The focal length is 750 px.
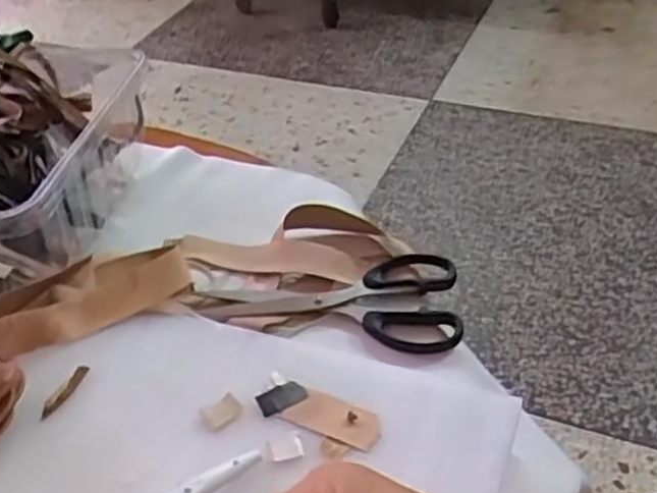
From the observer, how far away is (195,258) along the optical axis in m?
0.610

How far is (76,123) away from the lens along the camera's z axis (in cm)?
68.9

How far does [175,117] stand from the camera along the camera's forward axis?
2.137 m

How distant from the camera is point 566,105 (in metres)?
2.025

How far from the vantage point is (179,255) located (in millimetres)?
603

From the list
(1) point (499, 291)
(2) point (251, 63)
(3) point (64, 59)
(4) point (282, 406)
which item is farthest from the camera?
(3) point (64, 59)

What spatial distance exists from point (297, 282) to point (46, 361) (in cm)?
18.8

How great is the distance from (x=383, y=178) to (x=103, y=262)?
129.0 cm

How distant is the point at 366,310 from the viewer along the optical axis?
549mm

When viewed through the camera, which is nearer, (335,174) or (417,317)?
(417,317)

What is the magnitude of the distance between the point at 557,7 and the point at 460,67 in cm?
45.1

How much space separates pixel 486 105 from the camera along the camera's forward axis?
2.040 meters

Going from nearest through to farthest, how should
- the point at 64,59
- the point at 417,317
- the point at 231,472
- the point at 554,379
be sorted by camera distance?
the point at 231,472
the point at 417,317
the point at 554,379
the point at 64,59

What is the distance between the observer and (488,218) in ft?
5.559

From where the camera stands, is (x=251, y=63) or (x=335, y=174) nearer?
(x=335, y=174)

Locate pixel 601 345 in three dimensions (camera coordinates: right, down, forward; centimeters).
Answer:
(50.9, 18.5, 139.5)

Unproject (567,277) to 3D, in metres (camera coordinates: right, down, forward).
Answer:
(0.489, 0.064, 1.530)

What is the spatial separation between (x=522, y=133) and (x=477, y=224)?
1.236 feet

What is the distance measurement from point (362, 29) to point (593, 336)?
1390 mm

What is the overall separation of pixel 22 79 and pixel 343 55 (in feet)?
5.713

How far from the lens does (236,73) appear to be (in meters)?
2.171

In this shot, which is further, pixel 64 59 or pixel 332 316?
pixel 64 59

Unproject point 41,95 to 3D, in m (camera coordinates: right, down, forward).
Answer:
(-0.259, -0.136, 0.673)
